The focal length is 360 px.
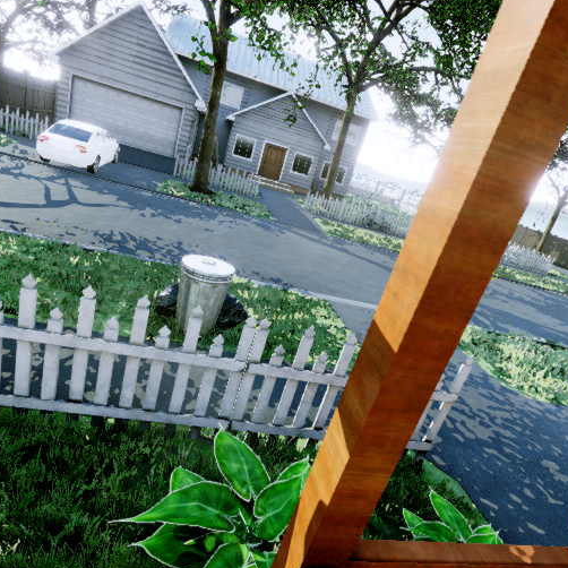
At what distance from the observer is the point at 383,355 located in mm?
802

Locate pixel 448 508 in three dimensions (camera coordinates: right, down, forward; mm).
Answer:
(1149, 1564, 2628)

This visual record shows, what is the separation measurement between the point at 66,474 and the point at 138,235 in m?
6.14

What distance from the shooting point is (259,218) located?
542 inches

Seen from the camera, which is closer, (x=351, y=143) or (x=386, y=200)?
(x=351, y=143)

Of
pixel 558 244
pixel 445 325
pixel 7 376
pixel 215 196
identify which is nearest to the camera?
pixel 445 325

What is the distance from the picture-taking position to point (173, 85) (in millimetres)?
16729

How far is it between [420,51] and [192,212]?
1167 cm

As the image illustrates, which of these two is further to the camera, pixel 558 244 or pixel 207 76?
pixel 558 244

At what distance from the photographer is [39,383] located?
10.3 ft

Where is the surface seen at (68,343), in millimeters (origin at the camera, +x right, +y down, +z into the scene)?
(-1526, 413, 2528)

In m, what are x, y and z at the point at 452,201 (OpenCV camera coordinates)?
(0.31, -0.16, 0.68)

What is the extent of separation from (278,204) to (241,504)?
16.7 meters

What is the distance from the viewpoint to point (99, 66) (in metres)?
15.9

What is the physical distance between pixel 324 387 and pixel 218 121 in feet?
80.7

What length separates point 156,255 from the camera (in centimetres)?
716

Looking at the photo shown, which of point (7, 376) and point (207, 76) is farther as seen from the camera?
point (207, 76)

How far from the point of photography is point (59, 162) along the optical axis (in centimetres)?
1259

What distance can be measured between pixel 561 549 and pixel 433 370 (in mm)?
1121

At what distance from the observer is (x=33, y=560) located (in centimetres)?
192

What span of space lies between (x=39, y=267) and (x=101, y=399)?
10.4 ft

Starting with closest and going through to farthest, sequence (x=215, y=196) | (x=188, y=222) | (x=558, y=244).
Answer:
1. (x=188, y=222)
2. (x=215, y=196)
3. (x=558, y=244)

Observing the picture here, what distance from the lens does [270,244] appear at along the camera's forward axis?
10.4 meters
